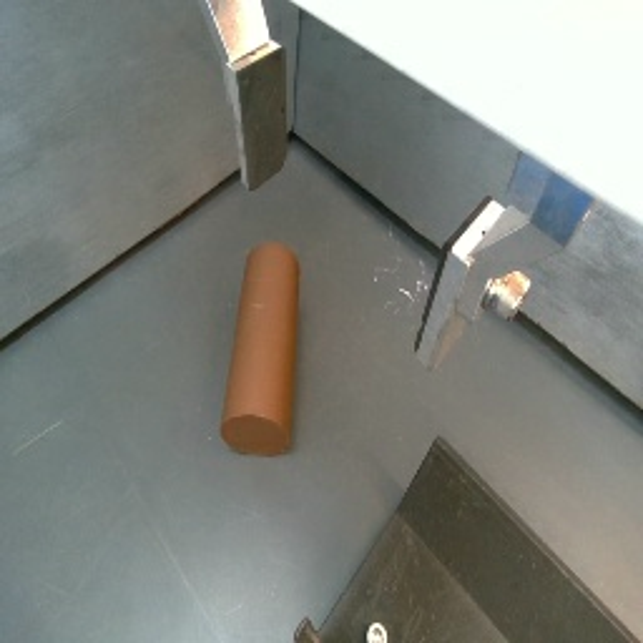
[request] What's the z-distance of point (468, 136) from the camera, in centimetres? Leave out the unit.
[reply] 30.5
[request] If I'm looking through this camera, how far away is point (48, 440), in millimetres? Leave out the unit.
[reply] 248
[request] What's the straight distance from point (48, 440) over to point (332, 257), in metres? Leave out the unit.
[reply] 0.221
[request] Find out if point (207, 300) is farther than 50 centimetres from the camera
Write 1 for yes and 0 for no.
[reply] 0
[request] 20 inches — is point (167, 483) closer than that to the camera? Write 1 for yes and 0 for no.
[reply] 1
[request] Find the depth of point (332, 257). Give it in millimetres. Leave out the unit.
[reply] 323
